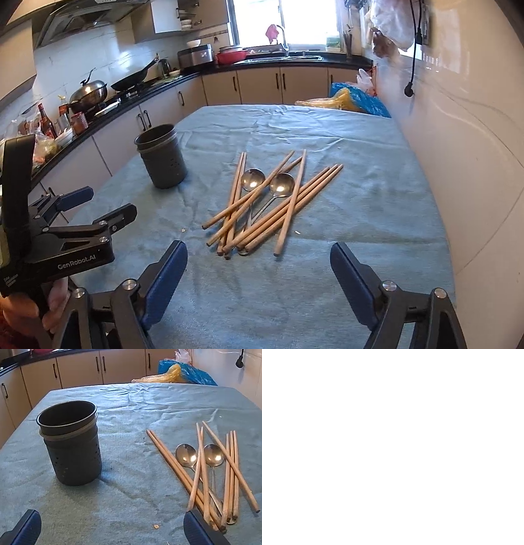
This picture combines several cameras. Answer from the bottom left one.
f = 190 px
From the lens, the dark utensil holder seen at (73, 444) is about 8.8 in away.
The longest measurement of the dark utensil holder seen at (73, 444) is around 4.9 in.
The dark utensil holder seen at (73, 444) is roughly 2.8 in across.
